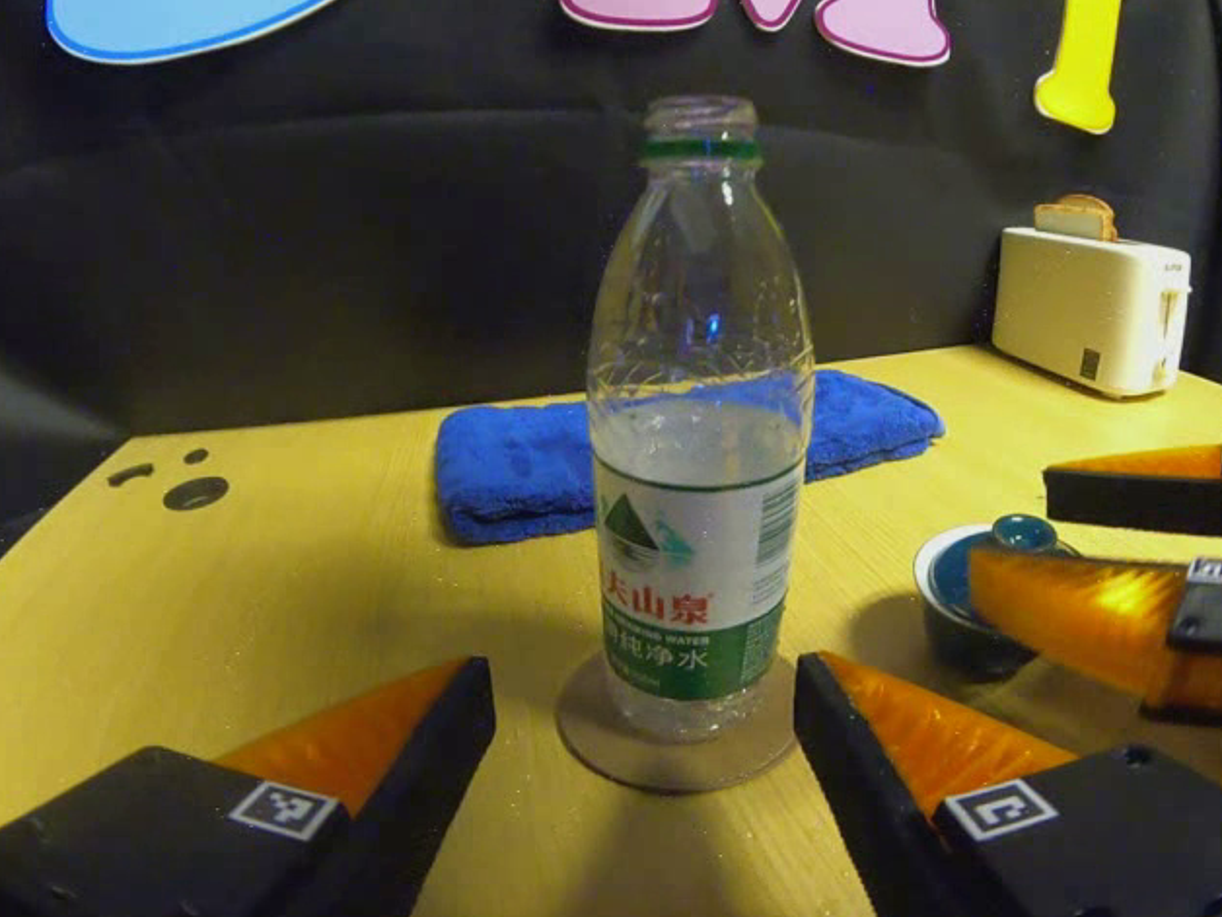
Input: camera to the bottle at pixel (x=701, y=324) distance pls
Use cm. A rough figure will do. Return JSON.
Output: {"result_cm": 12}
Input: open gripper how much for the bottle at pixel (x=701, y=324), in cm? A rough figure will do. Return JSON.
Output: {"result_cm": 5}
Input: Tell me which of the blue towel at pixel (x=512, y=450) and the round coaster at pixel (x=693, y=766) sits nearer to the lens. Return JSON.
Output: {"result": "round coaster"}
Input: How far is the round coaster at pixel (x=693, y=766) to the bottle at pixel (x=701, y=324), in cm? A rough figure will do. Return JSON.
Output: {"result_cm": 15}
